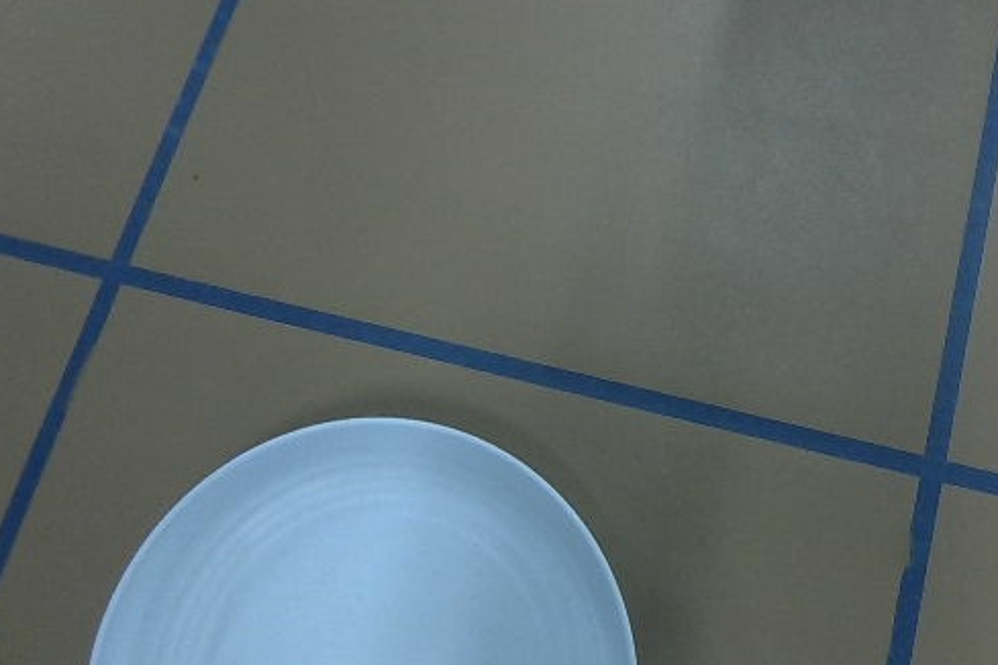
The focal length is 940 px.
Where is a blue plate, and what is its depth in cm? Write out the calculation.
Pixel: (364, 633)
Endpoints: (103, 621), (627, 621)
Size in pixels = 627 − 103 = 524 px
Actual size ≈ 22.5 cm
Distance = focal length × actual size ÷ size in pixels = 940 × 22.5 ÷ 524 = 40.4 cm
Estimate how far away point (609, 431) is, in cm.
43.9
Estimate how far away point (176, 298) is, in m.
0.462
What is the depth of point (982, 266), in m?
0.452
